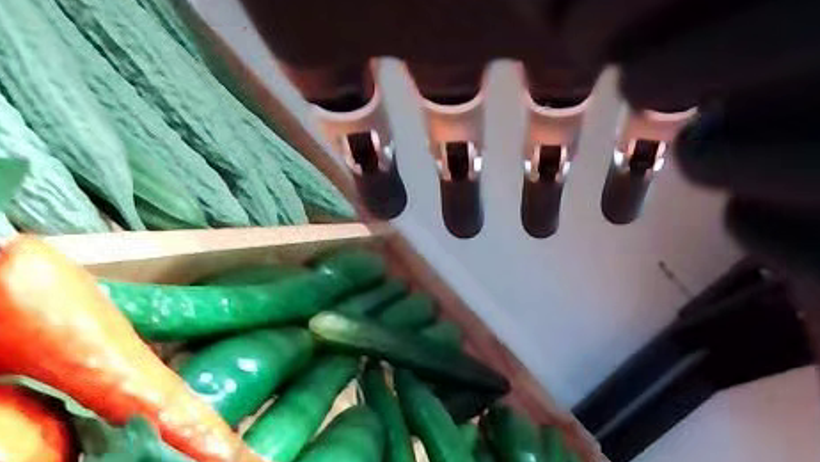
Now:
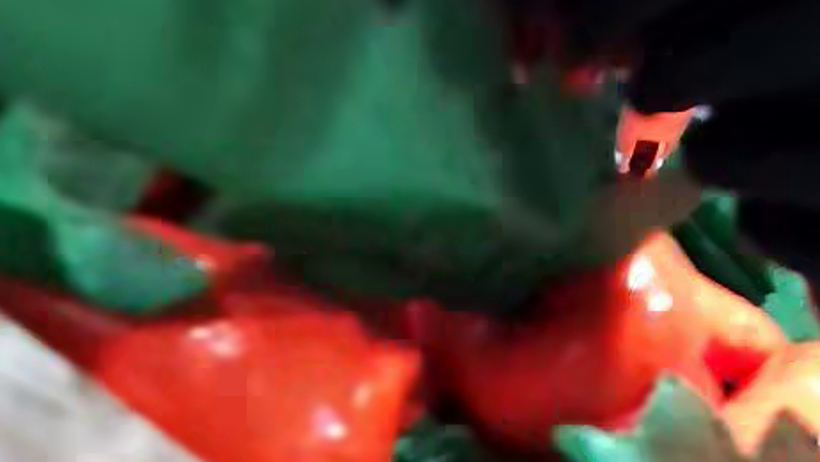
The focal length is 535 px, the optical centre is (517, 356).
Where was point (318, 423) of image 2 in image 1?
out of view
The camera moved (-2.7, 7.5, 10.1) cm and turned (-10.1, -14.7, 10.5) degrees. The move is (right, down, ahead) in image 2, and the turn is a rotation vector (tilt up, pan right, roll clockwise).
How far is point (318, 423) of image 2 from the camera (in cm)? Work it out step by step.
Match in image 1: out of view, so can't triangulate
Estimated depth ≈ 8.9 cm
